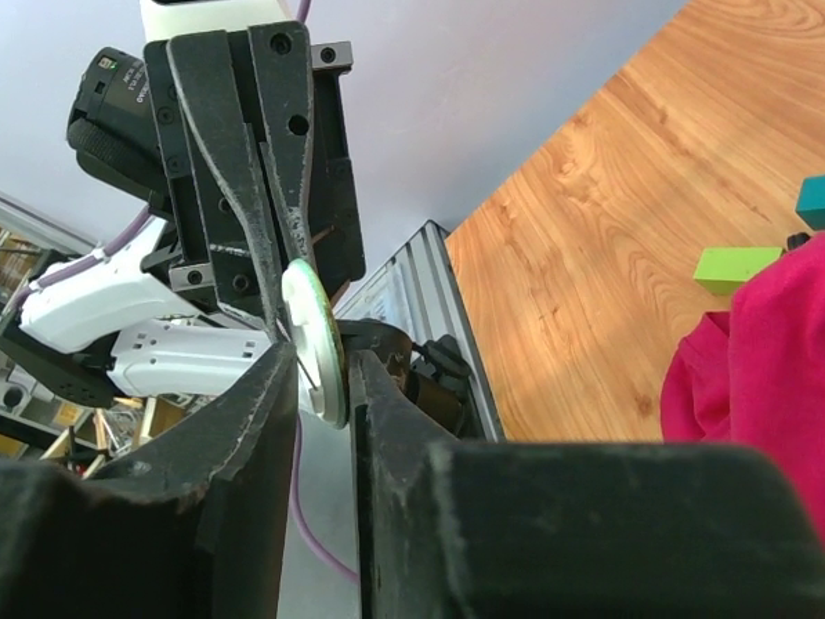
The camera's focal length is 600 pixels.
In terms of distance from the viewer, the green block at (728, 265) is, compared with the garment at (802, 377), farther.
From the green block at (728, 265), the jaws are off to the left as seen in the photo.
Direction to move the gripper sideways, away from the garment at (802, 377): left.
